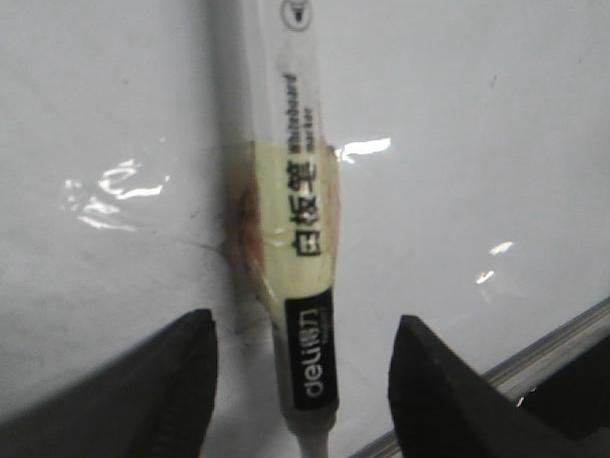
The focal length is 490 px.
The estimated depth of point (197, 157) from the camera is 110 mm.
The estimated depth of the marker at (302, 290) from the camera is 95 mm.
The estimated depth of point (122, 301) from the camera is 107 mm.
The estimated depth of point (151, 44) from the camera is 98 mm.
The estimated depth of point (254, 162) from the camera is 98 mm.
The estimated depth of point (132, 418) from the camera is 73 mm.
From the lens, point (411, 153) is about 153 mm away.
